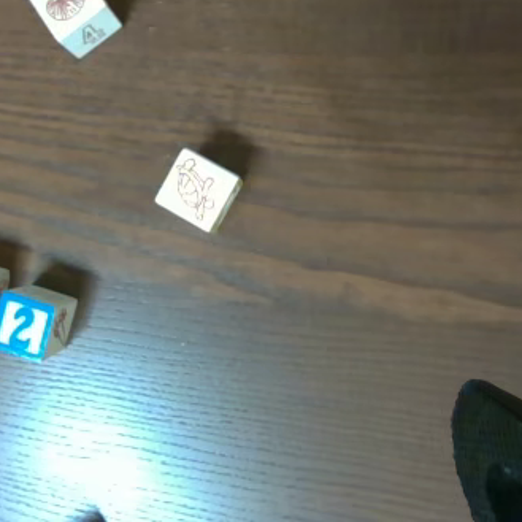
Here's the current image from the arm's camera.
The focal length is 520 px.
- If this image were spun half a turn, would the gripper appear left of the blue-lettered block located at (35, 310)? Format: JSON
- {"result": "yes"}
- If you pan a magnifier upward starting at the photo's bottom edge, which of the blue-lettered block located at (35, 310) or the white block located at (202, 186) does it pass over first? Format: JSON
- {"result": "the blue-lettered block"}
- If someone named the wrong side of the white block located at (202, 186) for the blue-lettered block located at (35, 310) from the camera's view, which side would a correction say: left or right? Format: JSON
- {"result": "left"}
